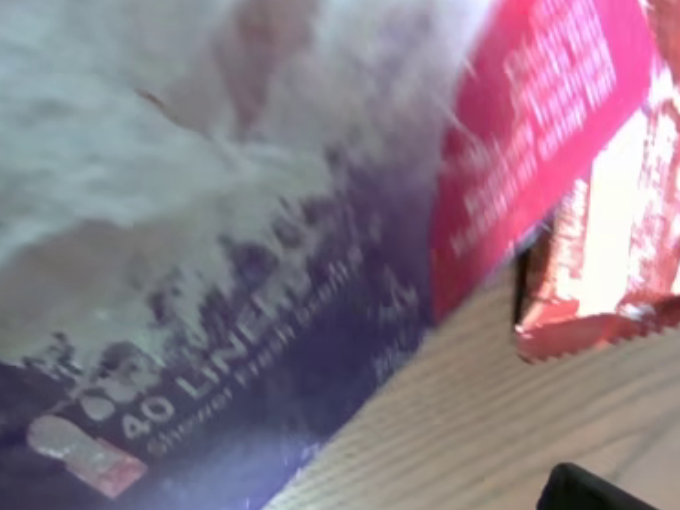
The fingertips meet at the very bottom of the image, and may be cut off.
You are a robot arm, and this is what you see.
<question>In which lateral direction, left or right, does the red bar at (635, 196) sit relative to the gripper?</question>
<answer>right</answer>
<question>Is moving up or moving down in the wrist cam view what aims the gripper at the red bar at (635, 196)?</question>
<answer>up</answer>
<question>Where do I need to move, side to side and up and down, to be pointing at the packet at (161, 231)? Use centimetres. A rough figure will do. Leave out the unit. Use signs: + is right and up.</question>
<answer>[-1, +5]</answer>
<question>Quick check: fingertips to the red bar at (635, 196), along the approach axis, how far? Use centimetres. A rough figure will do. Leave out the unit.</question>
<answer>6</answer>
